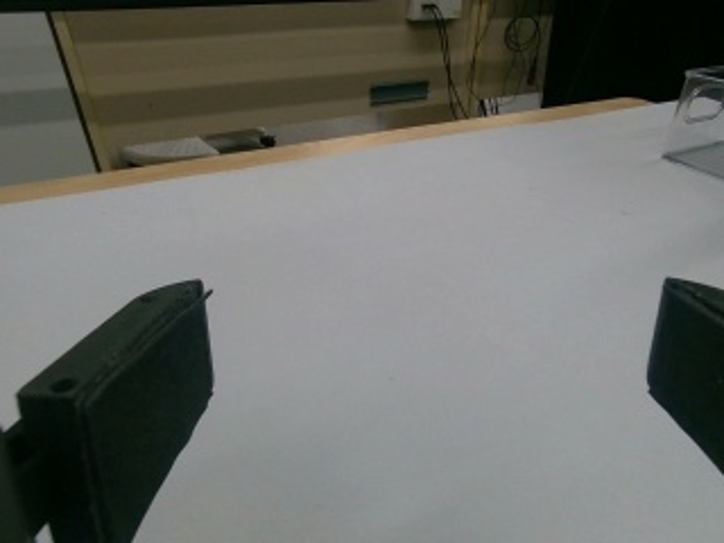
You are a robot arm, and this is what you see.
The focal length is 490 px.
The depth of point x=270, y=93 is 56 inches.
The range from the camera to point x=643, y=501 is 6 inches.
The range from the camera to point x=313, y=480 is 7 inches.
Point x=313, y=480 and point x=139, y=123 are 54 inches apart.
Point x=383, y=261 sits 11 inches from the camera.
